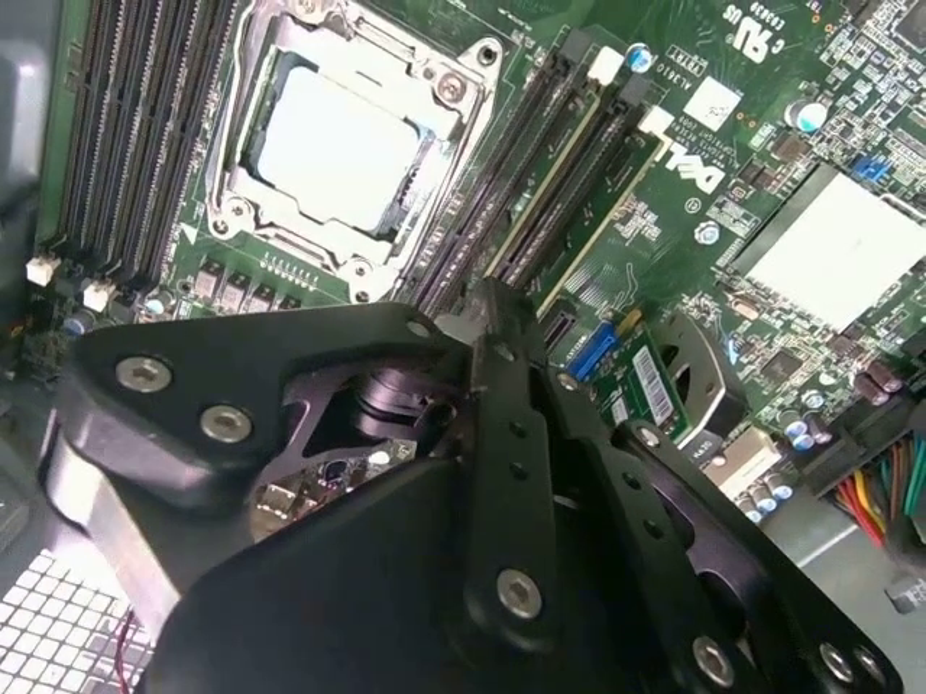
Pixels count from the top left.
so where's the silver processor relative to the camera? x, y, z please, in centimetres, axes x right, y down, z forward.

[-3.8, -6.2, 18.1]

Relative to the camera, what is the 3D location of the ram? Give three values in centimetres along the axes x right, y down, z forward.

[3.7, -5.2, 18.5]

